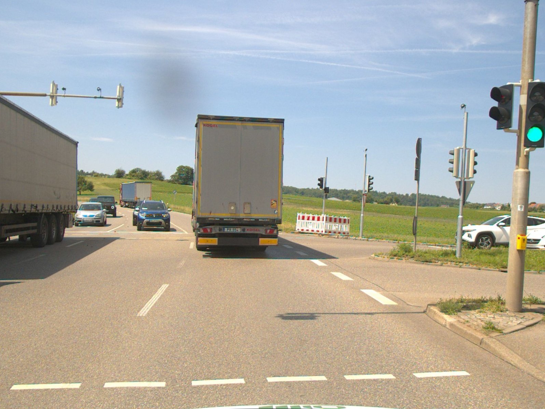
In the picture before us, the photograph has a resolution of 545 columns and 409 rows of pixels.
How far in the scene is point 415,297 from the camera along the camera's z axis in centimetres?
965

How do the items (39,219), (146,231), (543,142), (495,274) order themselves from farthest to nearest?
(146,231) → (39,219) → (495,274) → (543,142)

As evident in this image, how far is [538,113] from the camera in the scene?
7.52 metres

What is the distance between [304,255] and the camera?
18.1 meters

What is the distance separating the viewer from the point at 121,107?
22.6 m

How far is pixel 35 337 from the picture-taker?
644 cm

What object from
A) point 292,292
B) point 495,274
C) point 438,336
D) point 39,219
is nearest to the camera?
point 438,336

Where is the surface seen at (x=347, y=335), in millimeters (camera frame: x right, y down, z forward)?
(918, 1510, 6687)

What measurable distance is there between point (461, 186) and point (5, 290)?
43.3ft

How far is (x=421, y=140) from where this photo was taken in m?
17.2

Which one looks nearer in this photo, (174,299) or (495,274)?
(174,299)

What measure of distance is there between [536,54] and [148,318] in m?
6.42

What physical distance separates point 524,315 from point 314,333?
3.02m

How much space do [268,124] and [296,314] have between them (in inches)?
338

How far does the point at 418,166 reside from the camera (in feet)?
56.4

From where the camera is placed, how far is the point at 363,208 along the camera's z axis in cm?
2944

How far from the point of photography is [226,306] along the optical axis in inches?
335

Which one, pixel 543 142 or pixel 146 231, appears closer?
pixel 543 142

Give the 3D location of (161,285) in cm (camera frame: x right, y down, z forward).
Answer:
(-213, 149, 1062)

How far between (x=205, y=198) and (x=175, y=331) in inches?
348

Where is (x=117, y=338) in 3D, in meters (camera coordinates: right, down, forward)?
(-1.79, 1.47, 6.35)

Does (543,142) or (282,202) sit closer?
(543,142)

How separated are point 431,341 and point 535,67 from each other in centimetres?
405
